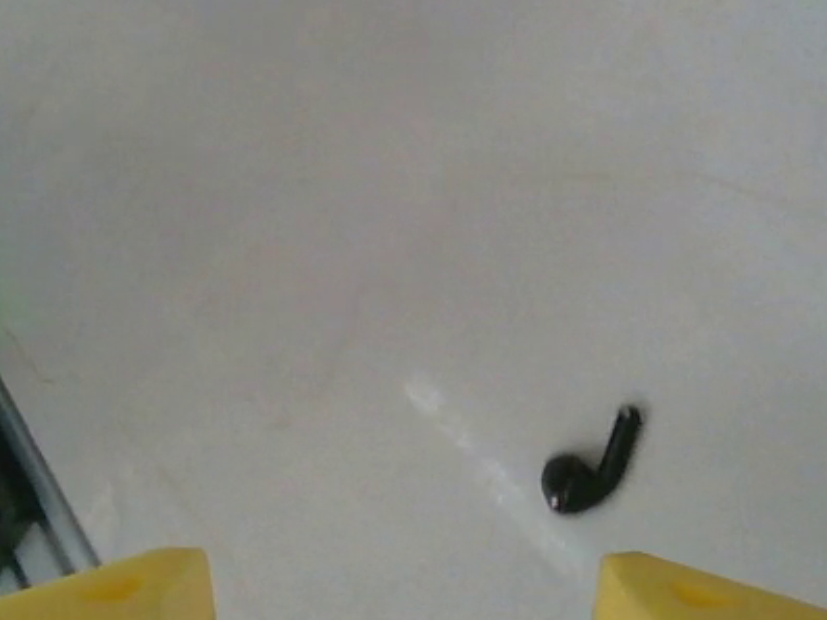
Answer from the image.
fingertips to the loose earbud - 11.9 centimetres
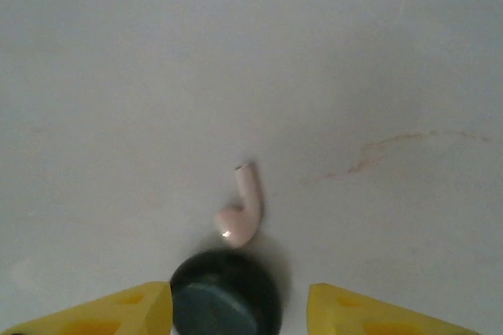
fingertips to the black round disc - 4.4 centimetres
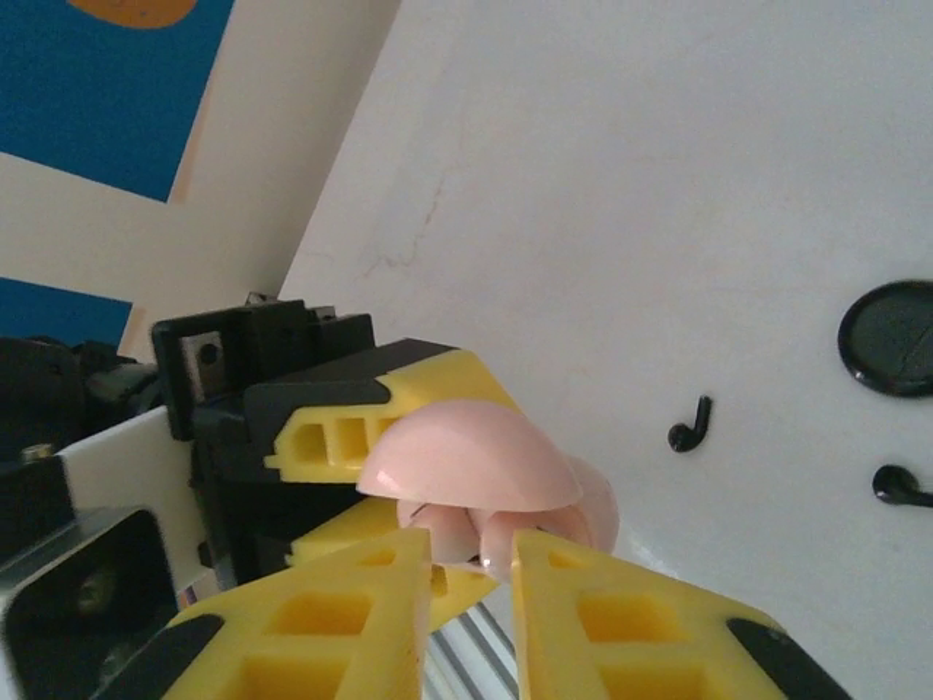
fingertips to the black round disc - 22.7 centimetres
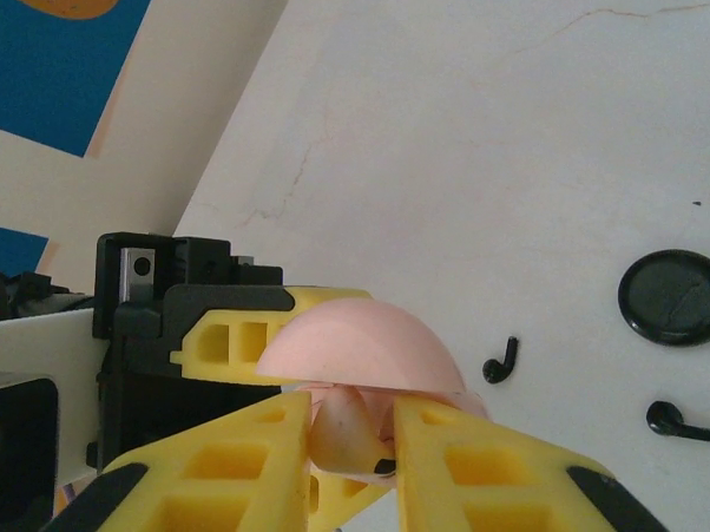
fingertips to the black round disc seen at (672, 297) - 20.8 centimetres
